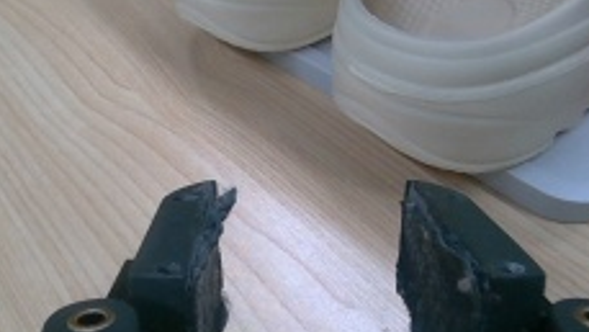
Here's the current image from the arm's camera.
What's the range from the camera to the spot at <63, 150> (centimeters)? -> About 25.3 centimeters
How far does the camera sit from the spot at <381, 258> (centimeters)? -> About 20.0 centimeters
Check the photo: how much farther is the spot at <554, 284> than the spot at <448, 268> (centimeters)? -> About 10.4 centimeters
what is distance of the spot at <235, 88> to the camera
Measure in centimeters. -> About 26.5 centimeters
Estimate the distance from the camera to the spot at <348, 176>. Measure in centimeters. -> About 22.5 centimeters
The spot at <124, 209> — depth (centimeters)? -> About 22.7 centimeters
